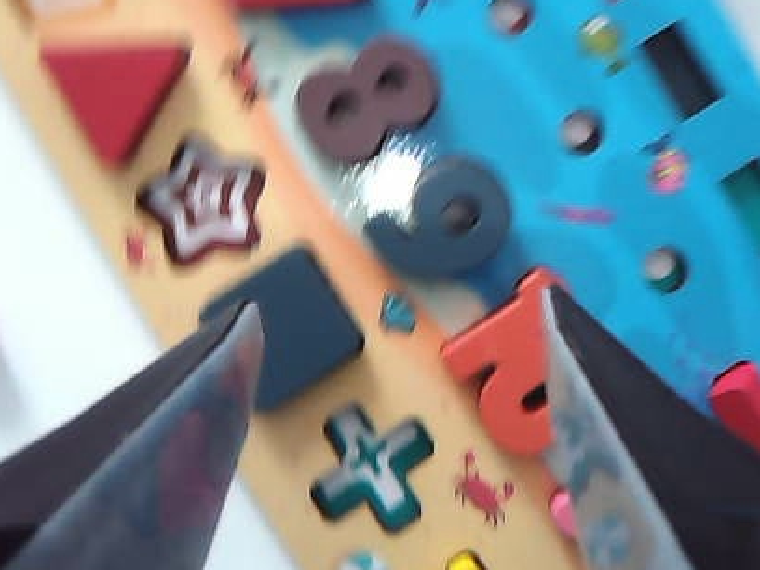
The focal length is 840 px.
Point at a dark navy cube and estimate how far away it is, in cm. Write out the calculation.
Location: (297, 323)
Edge pixels: (249, 277), (317, 381)
Size in pixels = √((317 − 249)² + (381 − 277)²) = 124 px
Physical size ≈ 3.1 cm
Distance = focal length × physical size ÷ size in pixels = 840 × 3.1 ÷ 124 = 21.0 cm
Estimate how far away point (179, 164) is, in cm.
22.1
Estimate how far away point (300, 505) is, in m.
0.218
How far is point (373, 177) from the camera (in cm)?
22.1
